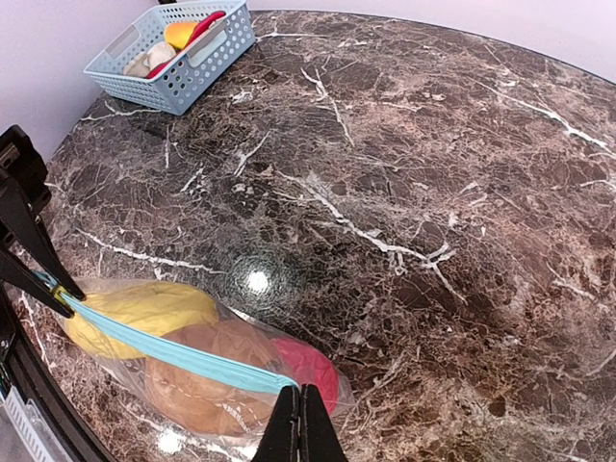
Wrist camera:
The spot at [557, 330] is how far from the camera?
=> 21.1 centimetres
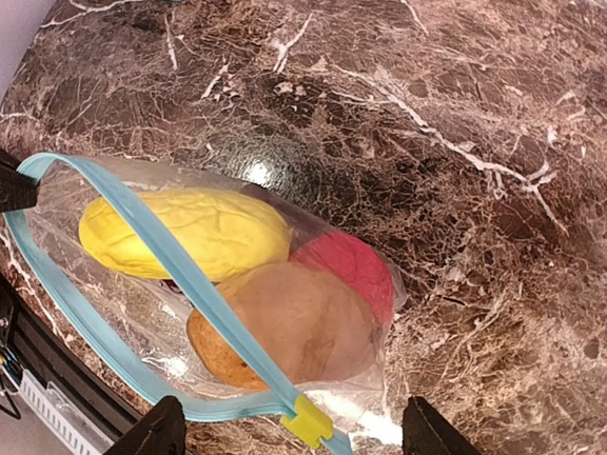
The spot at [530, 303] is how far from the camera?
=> 22.5 centimetres
